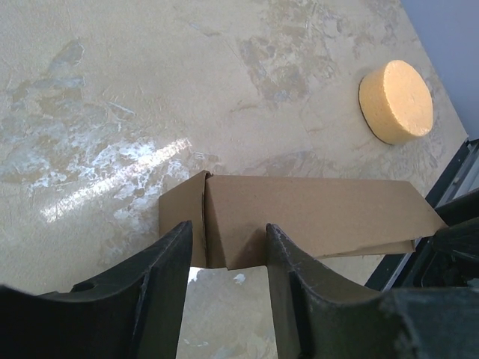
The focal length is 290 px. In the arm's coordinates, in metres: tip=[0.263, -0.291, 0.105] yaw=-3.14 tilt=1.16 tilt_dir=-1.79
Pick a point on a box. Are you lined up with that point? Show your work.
Box: at (314, 213)
Where the gripper would land if lowered vertically: (228, 230)
Offset right in the image ≈ 0.054 m
Offset up in the image ≈ 0.012 m
Image right, in the arm's axes = (cos(yaw), sin(yaw)) = (cos(-3.14), sin(-3.14)) = (-1.000, -0.002)
Image up, in the arm's axes = (-sin(yaw), cos(yaw)) = (0.002, -1.000)
Move = offset right · image right + offset up · image up = 0.054 · (-1.000, -0.002) + 0.012 · (0.002, -1.000) = (-0.054, -0.012) m
Target = tip + move = (0.263, -0.291) + (-0.054, -0.012) = (0.209, -0.303) m
Distance to move = √((-0.054)² + (-0.012)²) = 0.055 m
Lined up (within 0.02 m)? 0.055 ≥ 0.02, so no
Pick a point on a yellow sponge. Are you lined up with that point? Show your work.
Yellow sponge: at (396, 101)
Where the gripper would land if lowered vertically: (228, 230)
Offset right in the image ≈ 0.253 m
Offset up in the image ≈ 0.176 m
Image right, in the arm's axes = (cos(yaw), sin(yaw)) = (cos(-3.14), sin(-3.14)) = (-1.000, -0.002)
Image up, in the arm's axes = (-sin(yaw), cos(yaw)) = (0.002, -1.000)
Move = offset right · image right + offset up · image up = 0.253 · (-1.000, -0.002) + 0.176 · (0.002, -1.000) = (-0.253, -0.177) m
Target = tip + move = (0.263, -0.291) + (-0.253, -0.177) = (0.010, -0.468) m
Distance to move = √((-0.253)² + (-0.177)²) = 0.309 m
Lined up (within 0.02 m)? 0.309 ≥ 0.02, so no
